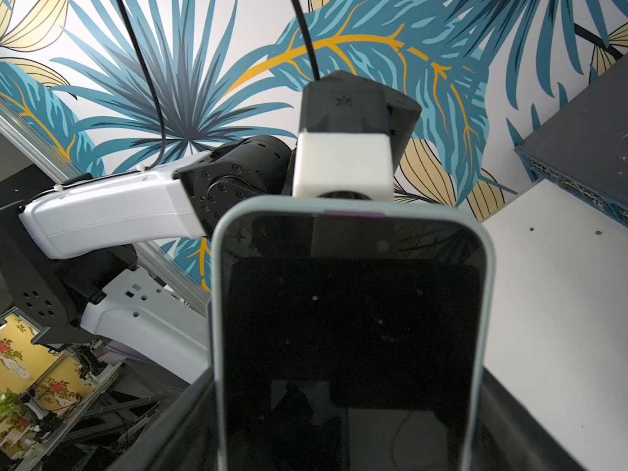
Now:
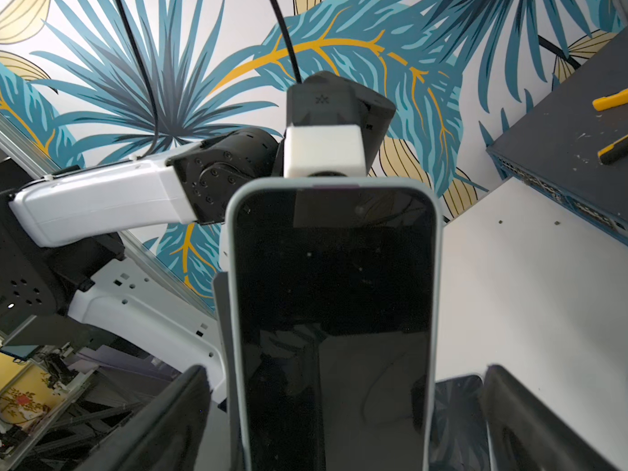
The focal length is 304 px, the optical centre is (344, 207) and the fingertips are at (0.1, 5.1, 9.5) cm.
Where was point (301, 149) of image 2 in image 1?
[314, 162]
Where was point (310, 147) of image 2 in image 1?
[325, 159]
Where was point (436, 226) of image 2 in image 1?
[486, 271]
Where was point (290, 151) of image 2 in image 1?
[301, 164]
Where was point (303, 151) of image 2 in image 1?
[316, 165]
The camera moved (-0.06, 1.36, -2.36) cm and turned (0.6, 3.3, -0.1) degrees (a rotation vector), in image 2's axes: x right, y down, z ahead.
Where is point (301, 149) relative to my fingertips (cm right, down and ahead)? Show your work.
Same point in image 1: (314, 162)
Lens distortion: small, but non-square pixels can throw off triangulation
Depth by eye ≈ 12.1 cm
Right of the camera ≈ -1.7 cm
Down from the camera ≈ -2.1 cm
Offset = (right, down, depth) - fingertips = (-1.7, -2.1, 12.1) - (0.1, 5.1, 9.5) = (-1.8, -7.2, 2.6) cm
Between the fingers? no
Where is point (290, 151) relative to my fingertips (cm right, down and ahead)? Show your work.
Same point in image 1: (301, 164)
Lens distortion: small, but non-square pixels can throw off triangulation
Depth by eye ≈ 12.2 cm
Right of the camera ≈ -2.2 cm
Down from the camera ≈ -2.1 cm
Offset = (right, down, depth) - fingertips = (-2.2, -2.1, 12.2) - (0.1, 5.1, 9.5) = (-2.3, -7.2, 2.7) cm
Between the fingers? no
